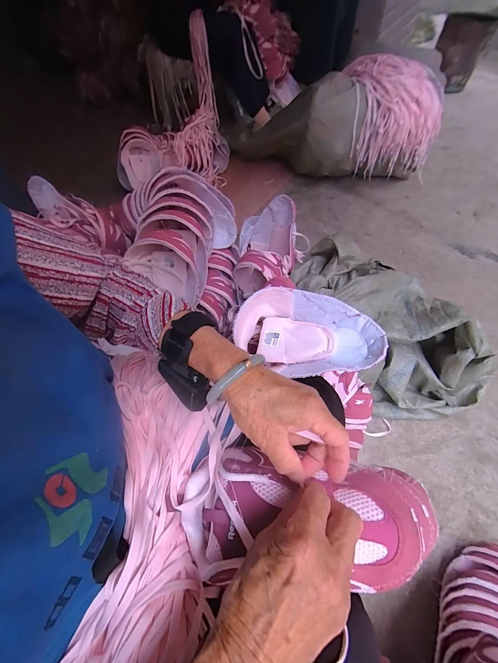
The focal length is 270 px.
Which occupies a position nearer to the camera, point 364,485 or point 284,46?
point 364,485

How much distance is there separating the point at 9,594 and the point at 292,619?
17.1 centimetres

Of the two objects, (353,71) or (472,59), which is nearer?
(353,71)

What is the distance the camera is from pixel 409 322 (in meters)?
0.640

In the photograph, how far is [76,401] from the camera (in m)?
0.232

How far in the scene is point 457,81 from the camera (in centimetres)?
171.3

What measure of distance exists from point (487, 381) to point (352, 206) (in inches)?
33.17

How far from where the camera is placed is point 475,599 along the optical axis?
1.594ft

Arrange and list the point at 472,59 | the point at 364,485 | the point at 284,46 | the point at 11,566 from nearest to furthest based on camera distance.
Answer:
the point at 11,566 → the point at 364,485 → the point at 472,59 → the point at 284,46

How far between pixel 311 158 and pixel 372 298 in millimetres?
815

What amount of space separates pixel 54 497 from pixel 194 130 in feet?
4.797

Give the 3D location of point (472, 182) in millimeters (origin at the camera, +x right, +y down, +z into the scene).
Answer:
(1042, -693, 1257)

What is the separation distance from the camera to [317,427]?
221 mm

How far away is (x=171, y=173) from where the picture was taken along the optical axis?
2.042 feet

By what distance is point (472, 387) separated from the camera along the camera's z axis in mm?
725

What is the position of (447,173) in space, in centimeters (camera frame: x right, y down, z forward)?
(97.7, -77.8, 132.9)

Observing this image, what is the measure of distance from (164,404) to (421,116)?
1.345 meters

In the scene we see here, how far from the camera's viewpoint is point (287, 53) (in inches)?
73.38

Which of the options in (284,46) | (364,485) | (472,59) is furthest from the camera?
(284,46)

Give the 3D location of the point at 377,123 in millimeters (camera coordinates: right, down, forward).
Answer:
(482, -783, 1012)

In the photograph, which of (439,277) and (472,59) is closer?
(439,277)

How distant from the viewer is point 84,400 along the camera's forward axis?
0.240 m

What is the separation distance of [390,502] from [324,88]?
4.223 ft
